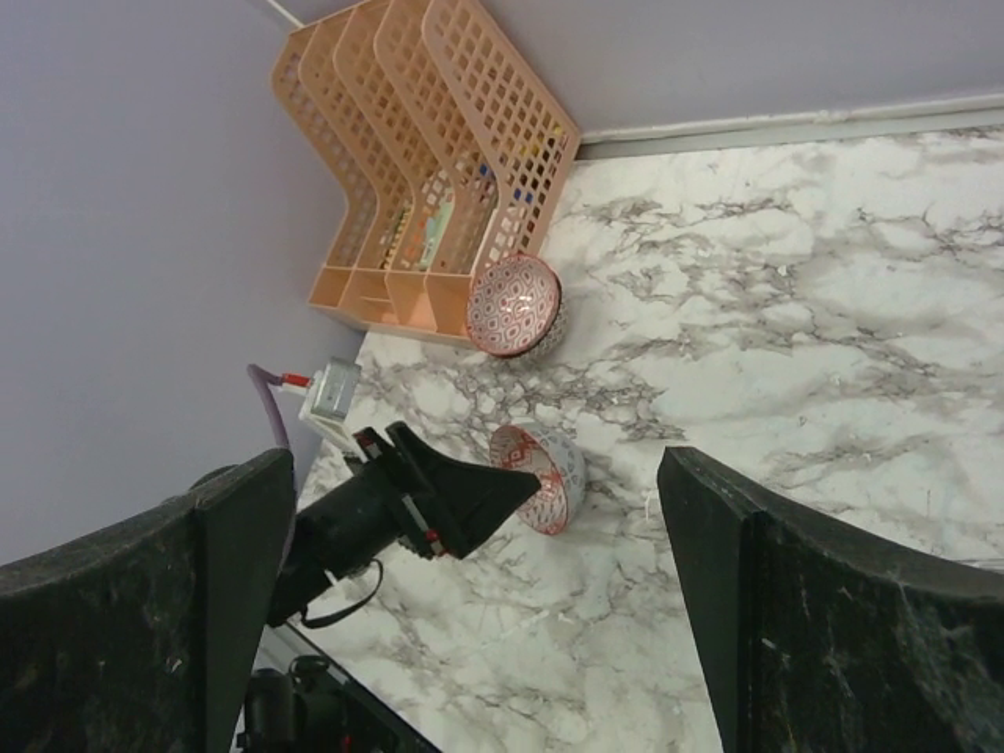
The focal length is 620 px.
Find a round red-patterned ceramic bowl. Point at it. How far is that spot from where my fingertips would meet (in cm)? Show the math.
Where the fingertips would meet: at (476, 455), depth ~ 14.9 cm
Round red-patterned ceramic bowl: at (513, 301), depth ~ 69.8 cm
Forward = object depth - fingertip depth = 69.8 - 14.9 = 54.9 cm
Right of the fingertips ~ 1.7 cm
Down from the fingertips ~ -10.5 cm
Distance = sqrt(forward**2 + right**2 + down**2) = sqrt(54.9**2 + 1.7**2 + (-10.5)**2) = 55.9 cm
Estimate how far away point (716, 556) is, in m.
0.111
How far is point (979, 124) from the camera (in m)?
0.527
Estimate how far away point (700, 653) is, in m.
0.121
